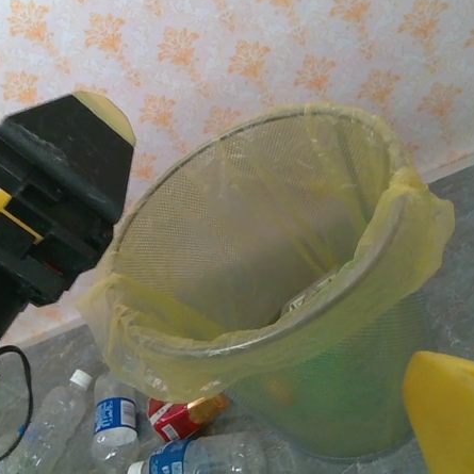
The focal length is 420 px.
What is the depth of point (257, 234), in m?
0.494
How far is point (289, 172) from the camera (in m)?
0.449
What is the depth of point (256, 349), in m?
0.248
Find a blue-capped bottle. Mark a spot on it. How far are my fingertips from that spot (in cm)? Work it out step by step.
Where the fingertips would meet: at (196, 371), depth: about 9.3 cm
Blue-capped bottle: at (116, 437), depth: about 53.7 cm
Forward = object depth - fingertip depth = 53.7 - 9.3 = 44.4 cm
Right of the fingertips: about -10.2 cm
Down from the fingertips: about 25.3 cm
Straight-line distance = sqrt(forward^2 + right^2 + down^2) = sqrt(44.4^2 + (-10.2)^2 + 25.3^2) = 52.1 cm
